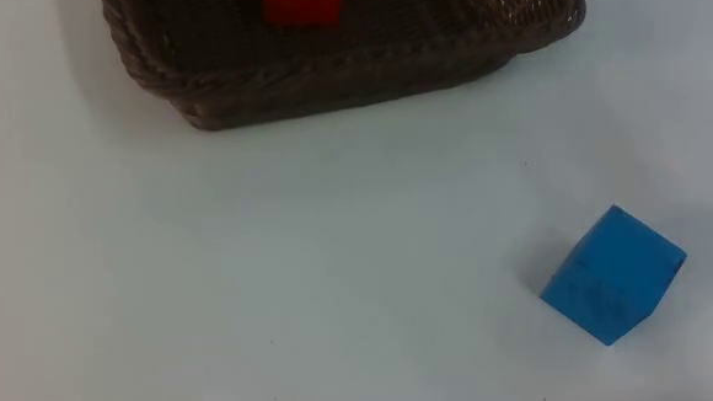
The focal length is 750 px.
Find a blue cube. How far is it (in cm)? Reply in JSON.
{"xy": [612, 279], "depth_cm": 41.1}
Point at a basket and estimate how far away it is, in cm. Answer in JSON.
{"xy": [438, 15], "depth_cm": 54.2}
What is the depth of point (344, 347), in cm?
42.1
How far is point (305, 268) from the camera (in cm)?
44.2
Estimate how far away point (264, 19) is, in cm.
51.4
